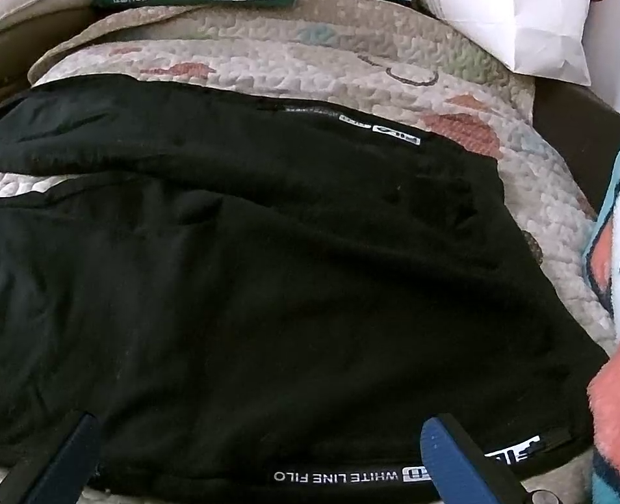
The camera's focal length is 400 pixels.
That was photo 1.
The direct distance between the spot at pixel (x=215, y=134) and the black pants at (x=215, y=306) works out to 15.9 cm.
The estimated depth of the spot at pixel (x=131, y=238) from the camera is 21.2 cm.
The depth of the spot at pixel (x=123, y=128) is 27.8 cm.
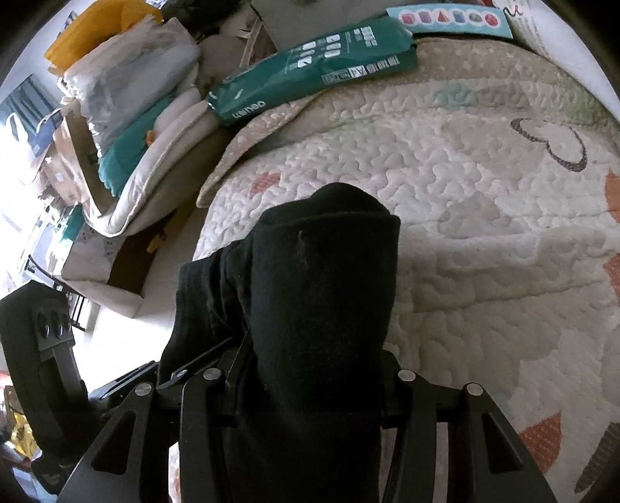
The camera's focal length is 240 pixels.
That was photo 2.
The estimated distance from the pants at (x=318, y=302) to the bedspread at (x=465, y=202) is 16.4 cm.
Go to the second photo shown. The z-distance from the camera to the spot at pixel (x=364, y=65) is 20.9 cm.
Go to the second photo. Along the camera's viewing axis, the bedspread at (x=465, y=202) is 16.2 cm out.
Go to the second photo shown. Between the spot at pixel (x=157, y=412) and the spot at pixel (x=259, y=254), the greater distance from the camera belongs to the spot at pixel (x=259, y=254).
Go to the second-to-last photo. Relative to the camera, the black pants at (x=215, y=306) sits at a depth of 19.2 cm.
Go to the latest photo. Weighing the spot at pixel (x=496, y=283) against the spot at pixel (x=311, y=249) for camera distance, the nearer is the spot at pixel (x=311, y=249).
